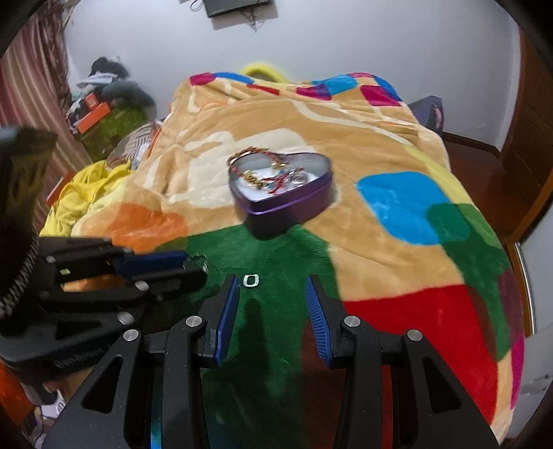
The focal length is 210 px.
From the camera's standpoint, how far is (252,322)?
5.11 inches

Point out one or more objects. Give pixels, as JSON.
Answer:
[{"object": "small silver ring", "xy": [250, 280]}, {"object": "purple heart tin", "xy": [281, 188]}]

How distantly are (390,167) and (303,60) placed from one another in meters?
1.261

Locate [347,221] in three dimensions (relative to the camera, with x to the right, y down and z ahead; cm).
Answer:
(6.6, -0.6, 17.2)

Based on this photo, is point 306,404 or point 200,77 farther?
point 200,77

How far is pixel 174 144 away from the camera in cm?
32.7

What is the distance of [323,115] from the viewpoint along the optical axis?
29.9 cm

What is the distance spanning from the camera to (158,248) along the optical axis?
0.176 meters

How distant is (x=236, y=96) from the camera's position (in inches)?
20.35

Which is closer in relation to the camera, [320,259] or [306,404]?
[306,404]

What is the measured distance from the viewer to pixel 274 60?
1.042m

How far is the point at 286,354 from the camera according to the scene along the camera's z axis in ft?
0.369

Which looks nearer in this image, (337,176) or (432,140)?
(337,176)

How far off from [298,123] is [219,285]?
25.1cm

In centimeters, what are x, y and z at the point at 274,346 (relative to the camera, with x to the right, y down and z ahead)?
(0.3, 7.2, 11.6)

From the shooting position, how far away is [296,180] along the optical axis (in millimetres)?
188

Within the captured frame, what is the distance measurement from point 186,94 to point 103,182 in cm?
38.2
